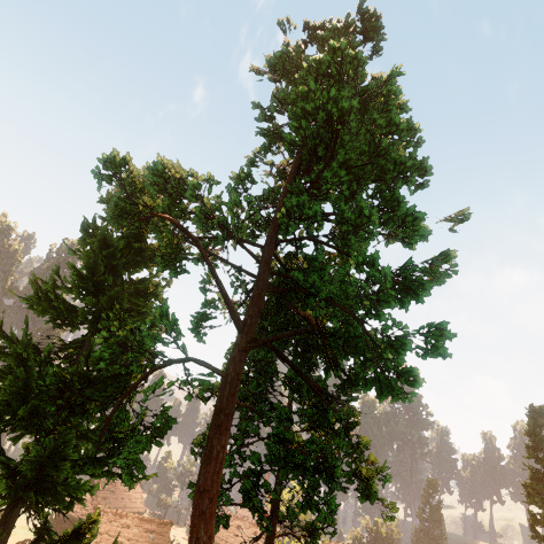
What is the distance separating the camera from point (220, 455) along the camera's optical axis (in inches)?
490

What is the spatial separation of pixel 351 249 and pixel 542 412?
3933 cm

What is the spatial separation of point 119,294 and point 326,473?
13005 millimetres

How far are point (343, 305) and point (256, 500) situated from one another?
9765 millimetres

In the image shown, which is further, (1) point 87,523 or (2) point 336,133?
(1) point 87,523

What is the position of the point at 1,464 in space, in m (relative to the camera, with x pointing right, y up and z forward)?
(-10.26, -7.25, 13.43)

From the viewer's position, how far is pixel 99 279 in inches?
728

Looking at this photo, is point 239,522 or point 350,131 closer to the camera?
point 350,131

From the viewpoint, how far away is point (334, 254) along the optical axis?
21723 mm

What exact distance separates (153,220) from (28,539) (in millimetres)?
62895

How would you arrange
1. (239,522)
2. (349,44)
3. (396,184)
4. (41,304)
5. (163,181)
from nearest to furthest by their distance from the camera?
1. (163,181)
2. (396,184)
3. (41,304)
4. (349,44)
5. (239,522)

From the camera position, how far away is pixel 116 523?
185 ft

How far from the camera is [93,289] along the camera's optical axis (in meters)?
18.8

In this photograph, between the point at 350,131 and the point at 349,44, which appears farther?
the point at 349,44

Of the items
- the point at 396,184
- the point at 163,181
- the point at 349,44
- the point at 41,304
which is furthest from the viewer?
the point at 349,44

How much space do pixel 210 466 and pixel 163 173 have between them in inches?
438

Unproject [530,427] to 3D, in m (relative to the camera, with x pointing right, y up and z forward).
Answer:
(26.56, -15.91, 40.53)

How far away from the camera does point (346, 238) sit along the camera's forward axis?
50.6 feet

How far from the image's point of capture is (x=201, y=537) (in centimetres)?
1119

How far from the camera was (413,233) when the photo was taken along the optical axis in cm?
1407

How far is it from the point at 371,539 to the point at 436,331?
82492 mm

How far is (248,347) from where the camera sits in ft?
47.1

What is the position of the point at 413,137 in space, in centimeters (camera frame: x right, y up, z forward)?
(684, 662, 1822)
